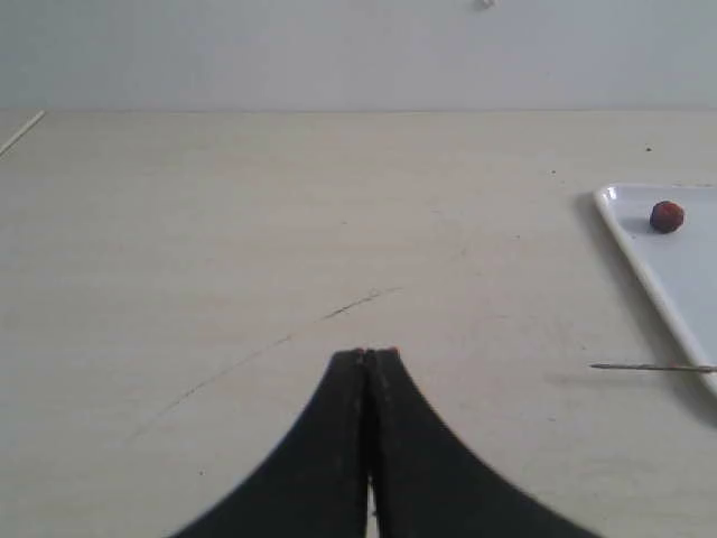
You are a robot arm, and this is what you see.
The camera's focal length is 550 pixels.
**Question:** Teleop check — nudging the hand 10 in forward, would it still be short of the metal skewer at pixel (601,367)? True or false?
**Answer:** false

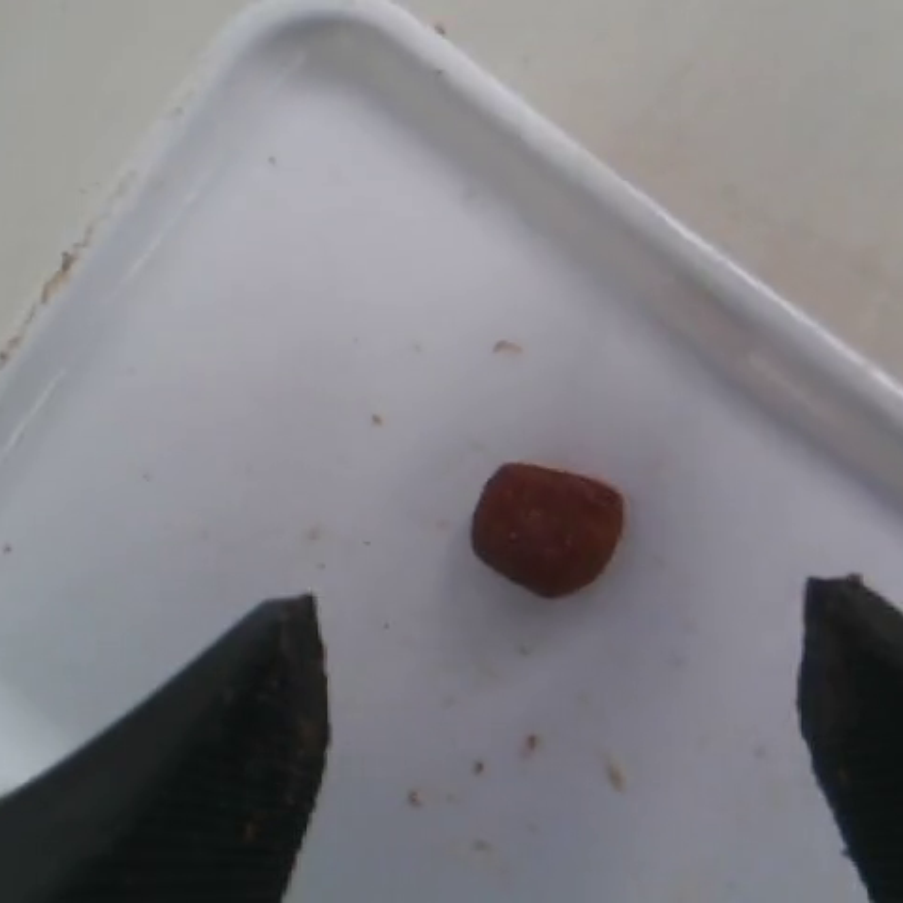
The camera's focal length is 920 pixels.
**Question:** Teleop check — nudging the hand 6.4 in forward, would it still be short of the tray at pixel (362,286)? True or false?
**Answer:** false

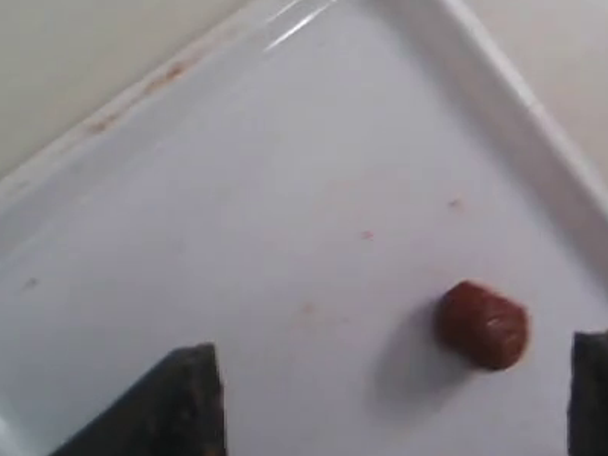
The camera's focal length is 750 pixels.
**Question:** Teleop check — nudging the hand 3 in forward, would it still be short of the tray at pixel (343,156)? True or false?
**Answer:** true

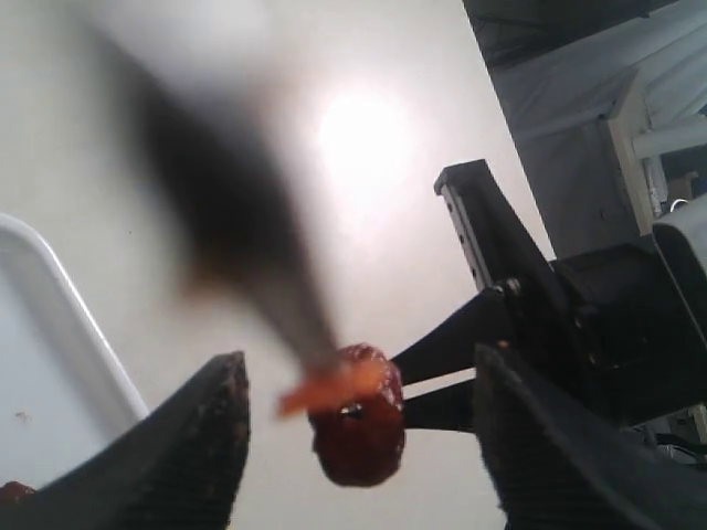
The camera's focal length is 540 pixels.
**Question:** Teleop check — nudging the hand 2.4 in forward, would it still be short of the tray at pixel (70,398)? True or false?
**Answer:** true

